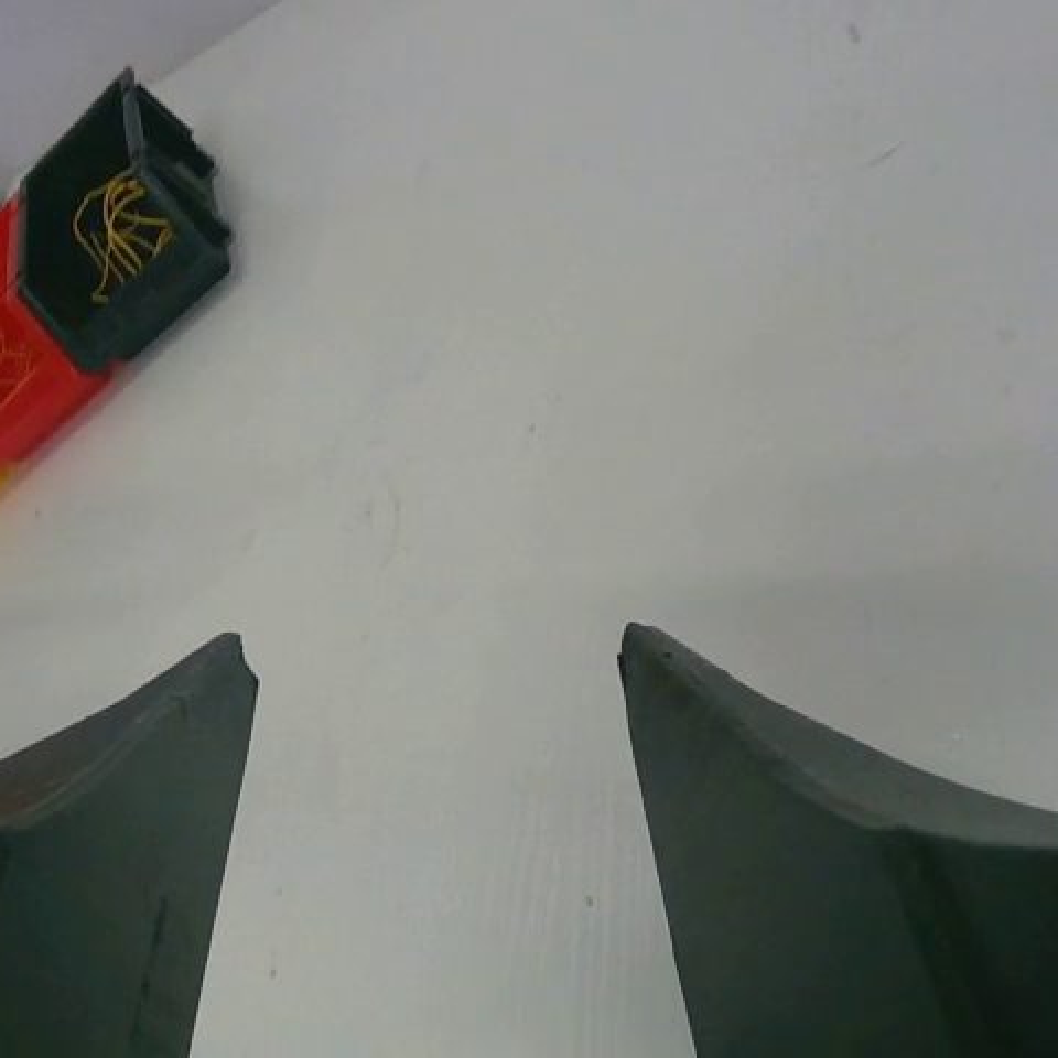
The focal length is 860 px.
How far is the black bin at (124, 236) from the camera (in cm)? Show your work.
Physical size ≈ 15.8 cm
Opposite edges: (35, 312), (199, 148)
Size in pixels = √((199 - 35)² + (312 - 148)²) = 232 px
Distance from the camera = focal length × physical size / size in pixels = 860 × 15.8 / 232 = 58.6 cm
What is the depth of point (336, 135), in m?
0.530
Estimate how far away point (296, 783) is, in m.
0.349
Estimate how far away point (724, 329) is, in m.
0.313
